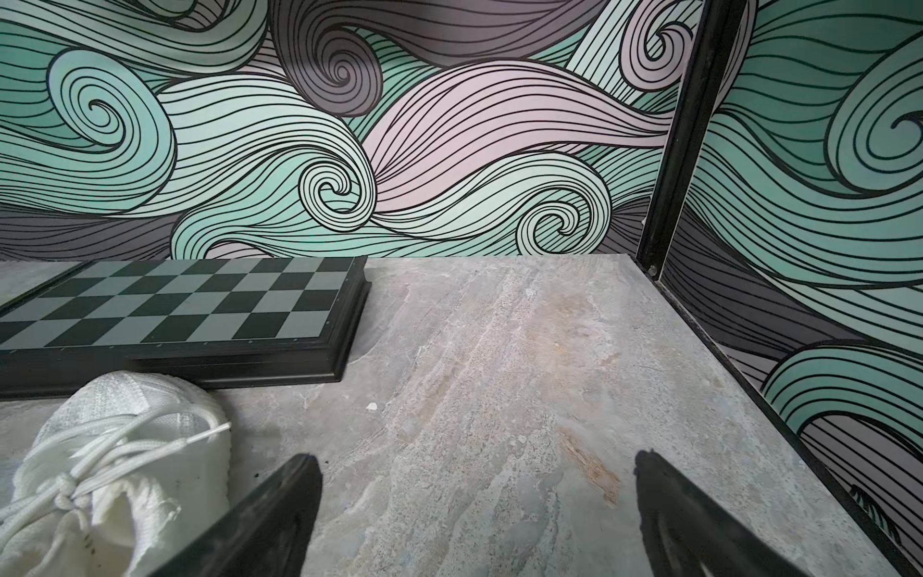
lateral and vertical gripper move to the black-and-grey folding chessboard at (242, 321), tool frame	20.7 centimeters to the left, then 7.0 centimeters down.
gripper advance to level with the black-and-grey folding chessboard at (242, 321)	18.3 centimeters.
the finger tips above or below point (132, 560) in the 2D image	Above.
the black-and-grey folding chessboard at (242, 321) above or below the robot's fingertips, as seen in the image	Above.
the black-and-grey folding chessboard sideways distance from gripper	20.7 centimeters to the left.
